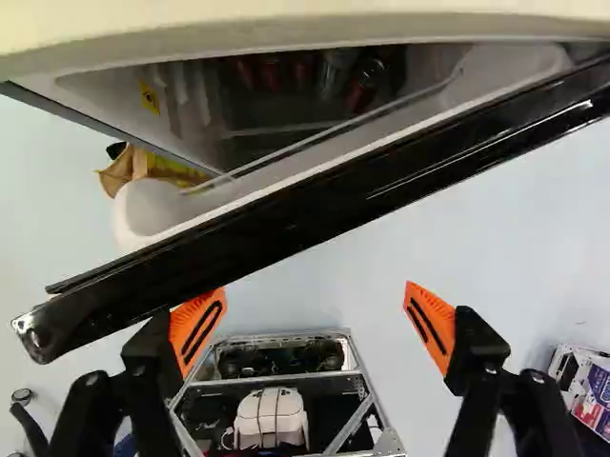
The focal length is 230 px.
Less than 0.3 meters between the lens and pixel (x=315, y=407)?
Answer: no
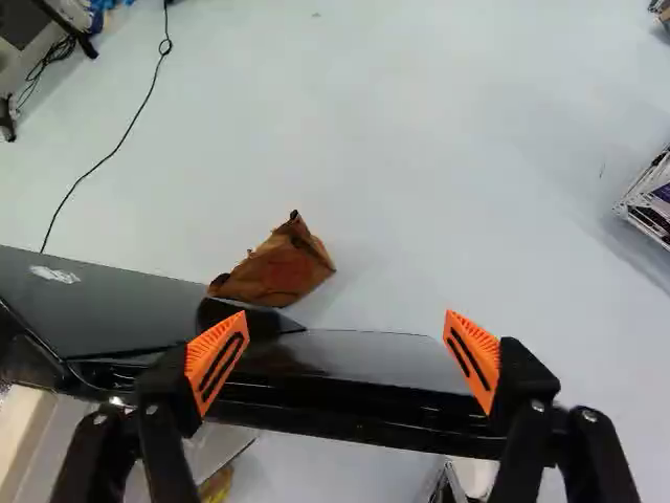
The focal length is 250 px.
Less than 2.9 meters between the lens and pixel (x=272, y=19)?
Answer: yes
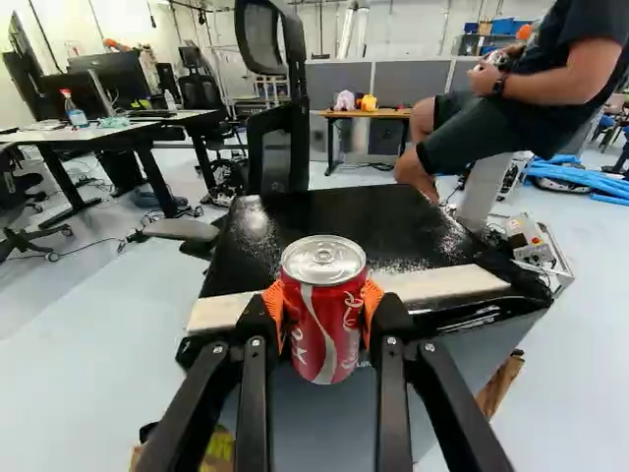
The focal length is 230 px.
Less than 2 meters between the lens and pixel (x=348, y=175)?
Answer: no
